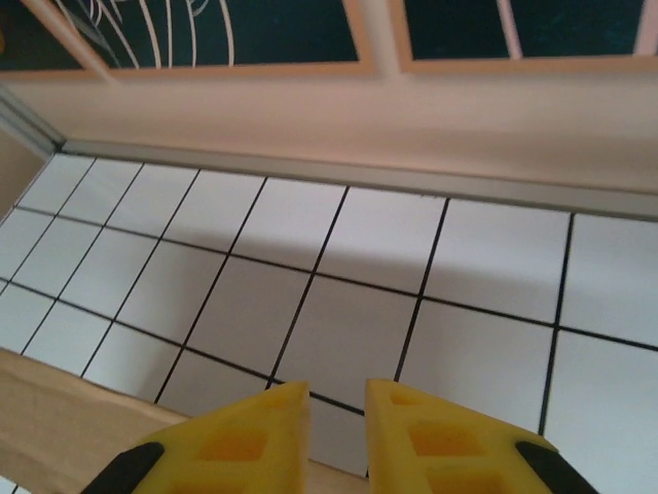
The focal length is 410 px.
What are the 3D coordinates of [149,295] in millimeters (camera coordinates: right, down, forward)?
(-187, 47, 423)

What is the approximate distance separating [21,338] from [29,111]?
0.370m

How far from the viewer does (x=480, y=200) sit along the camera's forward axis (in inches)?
14.16

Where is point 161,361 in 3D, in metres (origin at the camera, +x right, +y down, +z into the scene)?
(-0.157, 0.104, 0.379)

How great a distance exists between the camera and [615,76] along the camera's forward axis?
0.259 metres

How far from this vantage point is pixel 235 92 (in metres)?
0.408

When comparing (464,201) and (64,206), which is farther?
(64,206)

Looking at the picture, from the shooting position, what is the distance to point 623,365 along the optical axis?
26.5 centimetres

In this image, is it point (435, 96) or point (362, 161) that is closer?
point (435, 96)

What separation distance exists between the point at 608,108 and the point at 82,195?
592 millimetres

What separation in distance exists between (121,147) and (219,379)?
0.398 metres

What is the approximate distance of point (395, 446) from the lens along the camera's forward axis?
0.062 m

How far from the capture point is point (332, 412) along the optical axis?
31.0 centimetres

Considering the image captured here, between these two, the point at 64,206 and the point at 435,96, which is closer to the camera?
the point at 435,96

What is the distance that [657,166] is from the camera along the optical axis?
0.983 ft

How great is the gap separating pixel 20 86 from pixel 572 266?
71.3 cm

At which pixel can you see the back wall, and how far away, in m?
(309,114), 0.396 m

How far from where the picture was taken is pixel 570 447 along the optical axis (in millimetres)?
254
